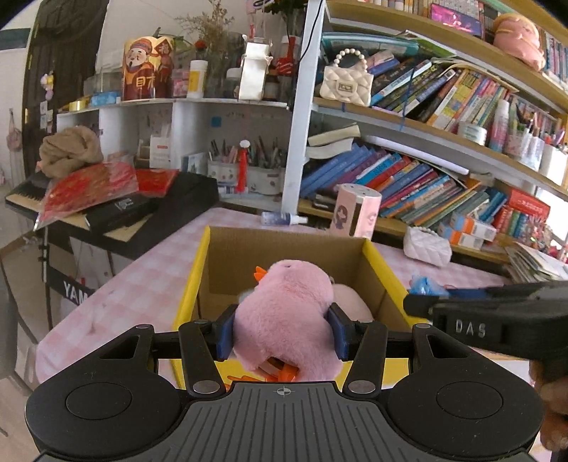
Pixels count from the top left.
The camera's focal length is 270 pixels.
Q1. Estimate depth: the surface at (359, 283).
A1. About 392mm.

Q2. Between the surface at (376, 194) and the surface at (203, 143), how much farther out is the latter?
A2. About 442mm.

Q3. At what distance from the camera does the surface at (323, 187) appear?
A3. About 725mm.

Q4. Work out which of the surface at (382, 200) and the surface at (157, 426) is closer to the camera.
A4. The surface at (157, 426).

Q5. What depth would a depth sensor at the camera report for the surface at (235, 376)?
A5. About 182mm.

